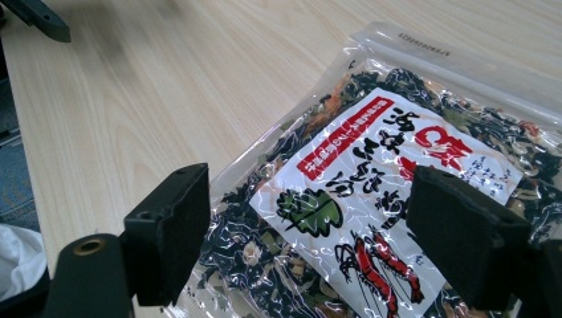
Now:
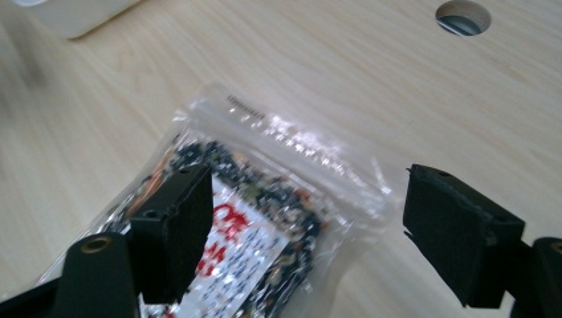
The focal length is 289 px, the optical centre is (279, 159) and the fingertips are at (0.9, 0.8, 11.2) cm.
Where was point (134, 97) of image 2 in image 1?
[286, 31]
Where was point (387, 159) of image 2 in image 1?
out of view
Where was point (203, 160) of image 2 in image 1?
[390, 86]
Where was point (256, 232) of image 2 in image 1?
[482, 159]
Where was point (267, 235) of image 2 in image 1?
[496, 164]
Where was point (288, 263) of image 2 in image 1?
[531, 197]
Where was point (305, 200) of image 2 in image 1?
[533, 133]
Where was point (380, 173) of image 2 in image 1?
out of view
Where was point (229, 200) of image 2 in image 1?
[439, 124]
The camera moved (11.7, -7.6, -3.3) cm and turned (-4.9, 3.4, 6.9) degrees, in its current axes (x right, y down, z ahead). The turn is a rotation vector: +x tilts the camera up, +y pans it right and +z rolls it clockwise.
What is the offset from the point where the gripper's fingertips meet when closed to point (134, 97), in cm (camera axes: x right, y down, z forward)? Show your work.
In image 1: (286, 31)
Lens distortion: small
With the camera's turn undone = (286, 31) rotated by (4.9, -3.4, -6.9) degrees = (251, 1)
Shift in x = 251 - 134 = 117 px
Pixels from centre = 251 - 279 = -28 px
Depth = (focal length * move right - pixels from centre * move ahead) / shift = (289 * 11.7 - (-28) * (-3.3)) / 117 = (3381.3 - 92.4) / 117 = 3288.9 / 117 = 28.1 cm
Right of the camera ≈ -14.3 cm
Down from the camera ≈ -6.1 cm
Offset = (right, down, depth) - fingertips = (-14.3, -6.1, 28.1) - (0.9, 0.8, 11.2) = (-15.2, -6.9, 16.9) cm
Would closing now pinch that exact spot? no
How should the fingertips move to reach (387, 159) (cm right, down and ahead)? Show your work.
In image 1: out of view, so can't triangulate
Depth by eye ≈ 22.2 cm
Right of the camera = (x - centre x) * depth / focal length = (387 - 279) * 22.2 / 289 = 8.3 cm
Down from the camera = (y - centre y) * depth / focal length = (159 - 159) * 22.2 / 289 = 0.0 cm
Offset = (right, down, depth) - fingertips = (8.3, 0.0, 22.2) - (0.9, 0.8, 11.2) = (7.4, -0.8, 11.0) cm
Would closing now pinch that exact spot? no
